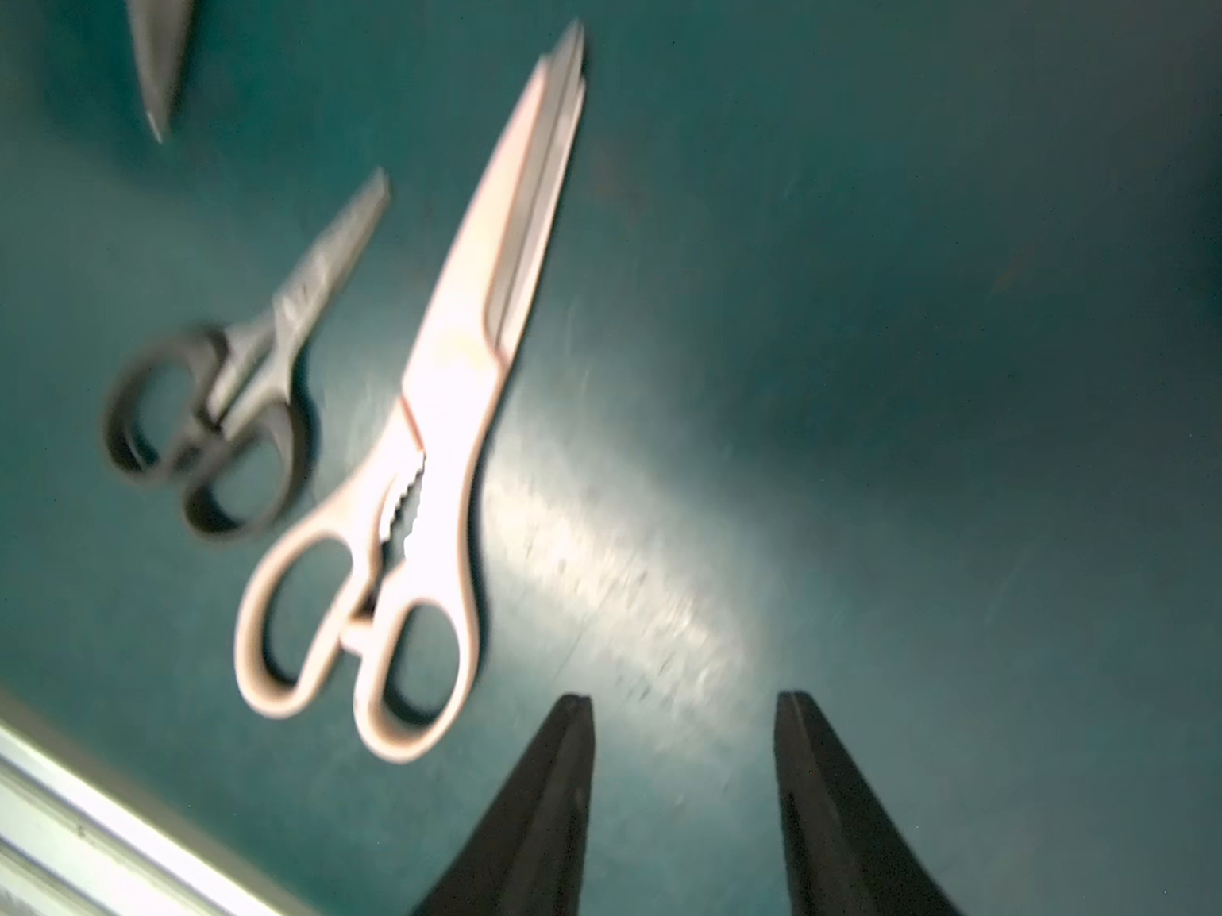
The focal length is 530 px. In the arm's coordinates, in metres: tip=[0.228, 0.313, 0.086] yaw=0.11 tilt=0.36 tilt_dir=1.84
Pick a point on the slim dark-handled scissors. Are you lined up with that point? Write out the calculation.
Slim dark-handled scissors: pixel (237, 358)
Spot straight below the gripper: (685, 583)
Error right in the picture ≈ -0.138 m
Error up in the picture ≈ 0.066 m
Picture right, in the arm's axes = (cos(yaw), sin(yaw)) = (cos(0.11), sin(0.11)) = (0.994, 0.110)
Picture up, in the arm's axes = (-sin(yaw), cos(yaw)) = (-0.110, 0.994)
Move = error right · picture right + error up · picture up = -0.138 · (0.994, 0.110) + 0.066 · (-0.110, 0.994) = (-0.144, 0.050) m
Target = tip + move = (0.228, 0.313) + (-0.144, 0.050) = (0.084, 0.363) m
Distance to move = √((-0.144)² + 0.050²) = 0.152 m
Lined up (within 0.02 m)? 0.152 ≥ 0.02, so no
